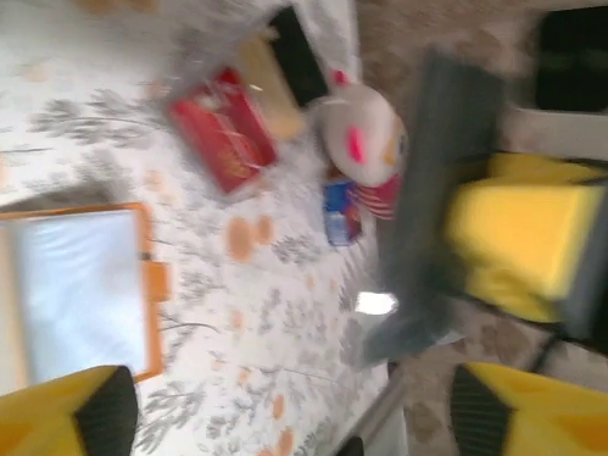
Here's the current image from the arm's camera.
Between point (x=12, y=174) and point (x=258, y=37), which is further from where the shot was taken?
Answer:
point (x=258, y=37)
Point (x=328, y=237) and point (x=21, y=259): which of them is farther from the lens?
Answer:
point (x=328, y=237)
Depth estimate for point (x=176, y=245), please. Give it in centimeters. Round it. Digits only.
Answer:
33
